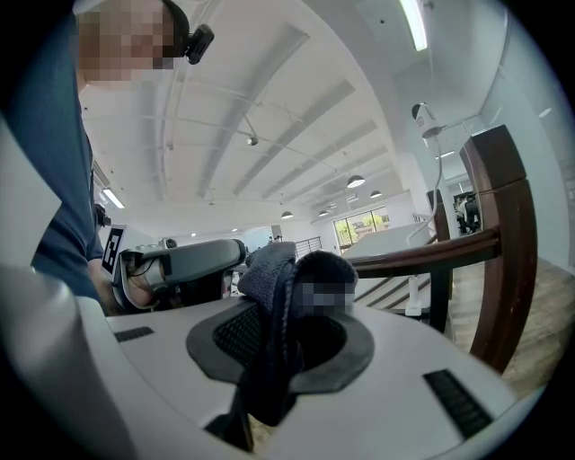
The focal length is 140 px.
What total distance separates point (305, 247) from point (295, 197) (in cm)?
266.9

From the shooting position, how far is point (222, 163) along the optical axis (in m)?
3.184

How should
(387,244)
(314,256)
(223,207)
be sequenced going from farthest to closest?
(223,207) → (387,244) → (314,256)

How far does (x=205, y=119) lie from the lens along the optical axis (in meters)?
1.982

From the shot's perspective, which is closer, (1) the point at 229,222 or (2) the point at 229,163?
(2) the point at 229,163

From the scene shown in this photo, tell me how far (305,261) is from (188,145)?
3.694 meters

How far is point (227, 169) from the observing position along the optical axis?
3.781 m

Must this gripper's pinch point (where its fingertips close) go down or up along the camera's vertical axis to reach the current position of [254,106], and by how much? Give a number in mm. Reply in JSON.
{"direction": "up", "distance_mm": 2187}

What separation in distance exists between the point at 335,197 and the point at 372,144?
329.5 centimetres

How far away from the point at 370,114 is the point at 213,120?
359.5cm

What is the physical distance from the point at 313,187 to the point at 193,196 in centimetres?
483.5

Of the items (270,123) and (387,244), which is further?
(270,123)

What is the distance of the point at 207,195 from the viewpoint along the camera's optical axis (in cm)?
462.1

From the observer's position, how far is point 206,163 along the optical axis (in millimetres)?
3217

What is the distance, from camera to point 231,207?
5.479 meters

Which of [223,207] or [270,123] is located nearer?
[270,123]

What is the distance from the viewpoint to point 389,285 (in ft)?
5.412

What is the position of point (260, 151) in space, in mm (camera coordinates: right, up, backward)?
(-734, 2105, -3437)

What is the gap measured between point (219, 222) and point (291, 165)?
3587 mm

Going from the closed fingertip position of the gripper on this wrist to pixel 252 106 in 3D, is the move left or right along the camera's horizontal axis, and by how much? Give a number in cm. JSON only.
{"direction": "left", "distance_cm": 60.1}

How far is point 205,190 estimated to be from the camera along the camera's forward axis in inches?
167.29

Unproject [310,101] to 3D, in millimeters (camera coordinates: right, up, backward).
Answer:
(480, 2536, -2143)

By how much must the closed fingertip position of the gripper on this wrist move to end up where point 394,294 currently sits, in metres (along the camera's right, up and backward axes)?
(1.560, -0.909, -1.421)

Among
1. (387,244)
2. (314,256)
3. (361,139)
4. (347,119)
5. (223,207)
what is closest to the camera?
(314,256)

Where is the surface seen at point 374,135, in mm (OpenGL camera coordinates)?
(2514, 2650, -3056)

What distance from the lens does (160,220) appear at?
13.056ft

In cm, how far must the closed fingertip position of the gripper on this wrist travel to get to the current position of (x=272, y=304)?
2.5
